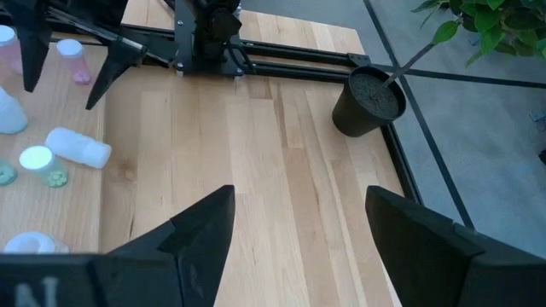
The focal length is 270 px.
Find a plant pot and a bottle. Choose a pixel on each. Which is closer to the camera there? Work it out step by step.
Plant pot: pixel (357, 118), depth ≈ 51.0 cm
Bottle: pixel (71, 145), depth ≈ 32.5 cm
Depths: 32.5 < 51.0
Answer: bottle
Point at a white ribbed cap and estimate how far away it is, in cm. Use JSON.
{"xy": [69, 46], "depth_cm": 34.5}
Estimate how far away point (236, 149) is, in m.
0.476
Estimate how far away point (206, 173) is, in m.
0.439
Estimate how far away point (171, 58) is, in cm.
30.5
